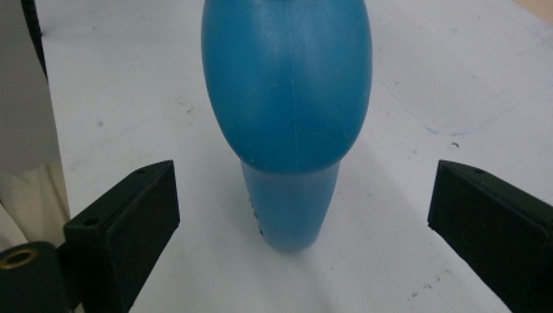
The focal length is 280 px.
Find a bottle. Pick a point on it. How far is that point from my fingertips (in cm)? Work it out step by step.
Where the fingertips would meet: at (298, 172), depth ≈ 11.2 cm
Bottle: at (288, 98), depth ≈ 7.7 cm
Ahead = object depth − fingertip depth = 7.7 − 11.2 = -3.5 cm
Right of the fingertips ≈ -0.5 cm
Down from the fingertips ≈ -2.2 cm
Distance = √(ahead² + right² + down²) = √((-3.5)² + (-0.5)² + (-2.2)²) = 4.2 cm
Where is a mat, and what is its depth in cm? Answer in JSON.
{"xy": [416, 84], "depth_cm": 26.3}
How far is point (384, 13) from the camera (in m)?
0.308
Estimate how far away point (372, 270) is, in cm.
19.4
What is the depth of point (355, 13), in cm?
8.0
